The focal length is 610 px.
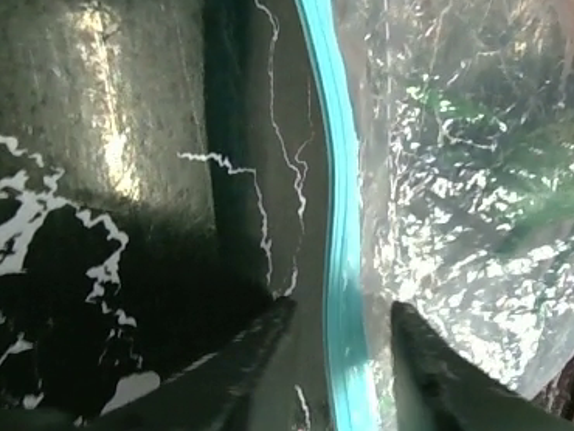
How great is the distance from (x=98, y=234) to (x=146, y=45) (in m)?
0.033

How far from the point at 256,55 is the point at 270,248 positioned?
0.044m

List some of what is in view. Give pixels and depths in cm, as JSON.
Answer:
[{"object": "zip-top bag", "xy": [503, 162], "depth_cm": 17.0}, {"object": "teal zip strip", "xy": [343, 160], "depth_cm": 13.7}]

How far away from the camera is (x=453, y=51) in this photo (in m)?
0.152

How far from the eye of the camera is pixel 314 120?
5.45 inches

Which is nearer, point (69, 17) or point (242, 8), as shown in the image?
point (69, 17)

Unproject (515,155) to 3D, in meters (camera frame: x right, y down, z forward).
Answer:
(0.067, -0.018, 0.171)

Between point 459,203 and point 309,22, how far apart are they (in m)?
0.073

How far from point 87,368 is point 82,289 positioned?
0.053ft

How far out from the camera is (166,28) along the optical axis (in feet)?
0.342

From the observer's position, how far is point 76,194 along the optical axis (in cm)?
10.1

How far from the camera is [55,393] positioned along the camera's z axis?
4.32 inches

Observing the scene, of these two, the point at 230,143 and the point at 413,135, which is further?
the point at 413,135

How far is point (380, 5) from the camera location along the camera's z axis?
5.35 inches

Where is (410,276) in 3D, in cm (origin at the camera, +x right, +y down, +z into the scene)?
(3.5, 1.7, 16.9)

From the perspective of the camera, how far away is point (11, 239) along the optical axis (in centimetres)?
9.6

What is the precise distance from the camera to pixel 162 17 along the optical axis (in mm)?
103

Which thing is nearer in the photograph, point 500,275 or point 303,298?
point 303,298
